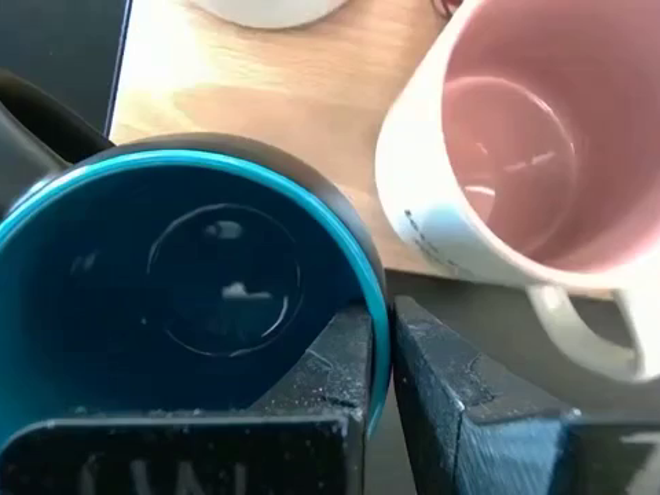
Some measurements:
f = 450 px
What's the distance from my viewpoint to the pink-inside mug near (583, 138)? roughly 198 mm
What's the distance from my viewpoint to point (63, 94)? roughly 229 mm
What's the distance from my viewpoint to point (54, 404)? roughly 110 mm
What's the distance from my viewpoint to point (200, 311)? roughly 148 mm
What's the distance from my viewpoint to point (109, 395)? roughly 122 mm
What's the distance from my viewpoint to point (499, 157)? roughly 212 mm
